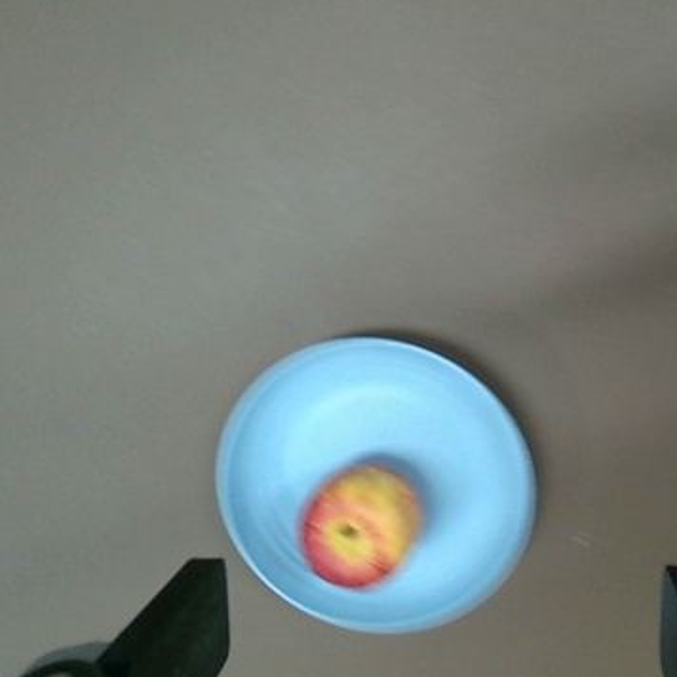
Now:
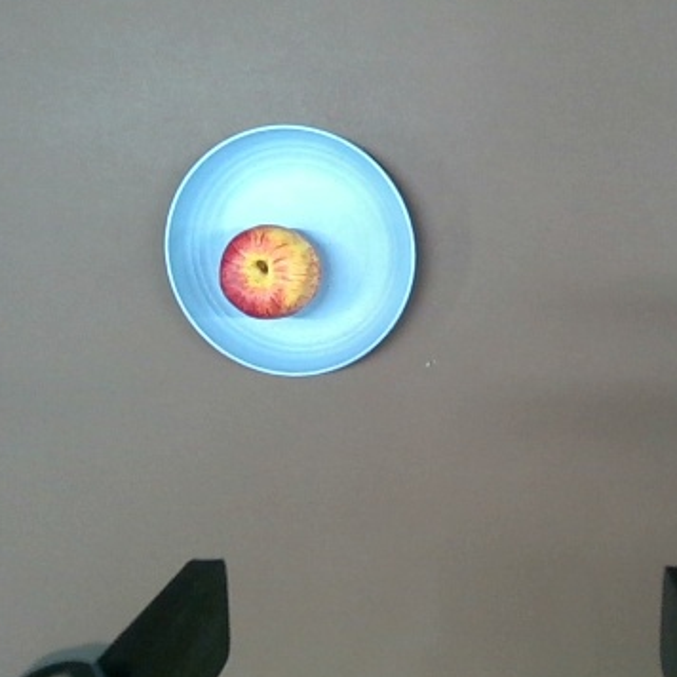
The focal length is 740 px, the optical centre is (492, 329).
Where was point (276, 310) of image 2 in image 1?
[384, 572]
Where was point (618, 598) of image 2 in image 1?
out of view
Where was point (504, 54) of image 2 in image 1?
[529, 152]
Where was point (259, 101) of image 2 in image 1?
[268, 325]
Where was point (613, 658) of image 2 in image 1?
out of view
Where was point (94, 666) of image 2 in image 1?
on the gripper
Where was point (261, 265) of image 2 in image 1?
[347, 529]
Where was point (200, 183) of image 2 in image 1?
[241, 447]
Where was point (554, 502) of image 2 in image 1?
out of view
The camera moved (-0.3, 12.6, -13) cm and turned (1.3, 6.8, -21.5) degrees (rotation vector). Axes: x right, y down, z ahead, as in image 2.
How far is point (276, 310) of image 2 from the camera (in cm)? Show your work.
Match in image 1: (384, 572)
Lens distortion: small
With the camera's turn undone = (384, 572) rotated by (-1.3, -6.8, 21.5) degrees = (204, 523)
Shift in y = 523 - 310 = 213 px
Pixels from centre = 523 - 329 = 194 px
Depth = (focal length · move down - pixels from centre · move ahead) / shift = (740 · 12.6 - 194 · (-13)) / 213 = (9324 - (-2522)) / 213 = 11846 / 213 = 55.6 cm
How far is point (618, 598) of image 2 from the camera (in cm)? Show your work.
Match in image 1: out of view, so can't triangulate
Estimated depth ≈ 66.7 cm
